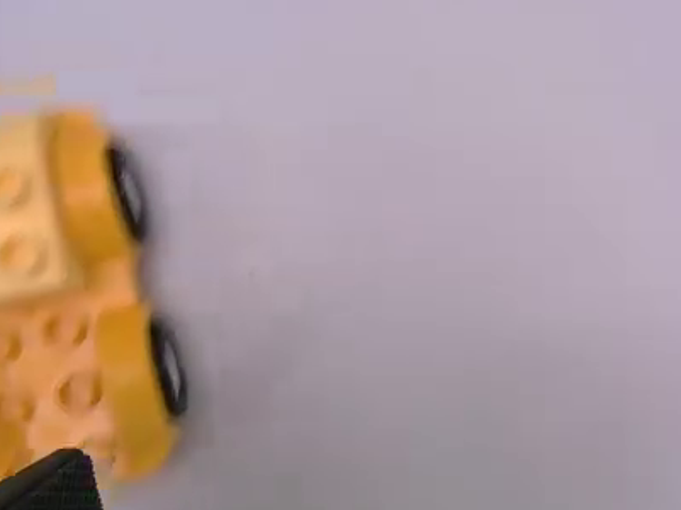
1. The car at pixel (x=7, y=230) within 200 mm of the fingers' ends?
yep
